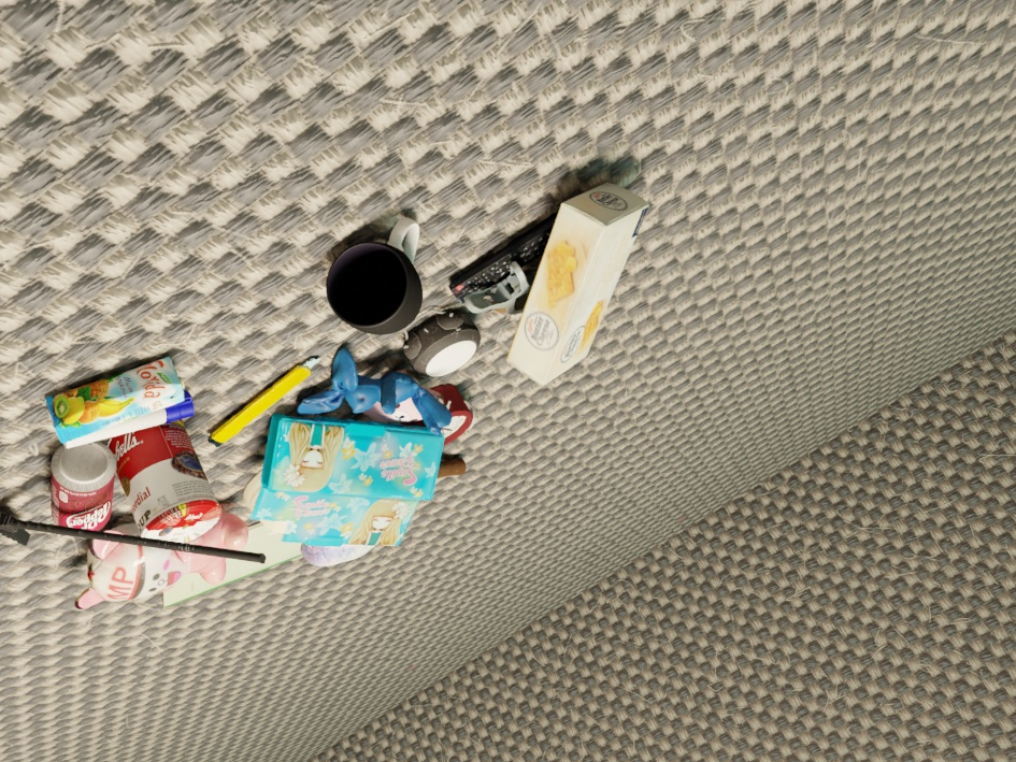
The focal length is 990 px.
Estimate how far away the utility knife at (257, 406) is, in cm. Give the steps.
Edges: (210, 442), (319, 358)
Actual size across the view ≈ 15.4 cm
Size in pixels = √((319 - 210)² + (442 - 358)²) = 138 px
Distance = focal length × actual size / size in pixels = 990 × 15.4 / 138 = 110.5 cm
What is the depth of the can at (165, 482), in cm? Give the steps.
Edges: (145, 429), (188, 542)
Actual size across the view ≈ 12.8 cm
Size in pixels = √((188 - 145)² + (542 - 429)²) = 121 px
Distance = focal length × actual size / size in pixels = 990 × 12.8 / 121 = 104.7 cm
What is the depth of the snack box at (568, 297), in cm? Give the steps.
Edges: (613, 183), (538, 384)
Actual size across the view ≈ 23.6 cm
Size in pixels = √((613 - 538)² + (384 - 183)²) = 215 px
Distance = focal length × actual size / size in pixels = 990 × 23.6 / 215 = 108.7 cm
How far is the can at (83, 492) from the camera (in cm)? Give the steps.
Edges: (94, 442), (94, 530)
Actual size across the view ≈ 9.3 cm
Size in pixels = 530 - 442 = 88 px
Distance = focal length × actual size / size in pixels = 990 × 9.3 / 88 = 104.6 cm
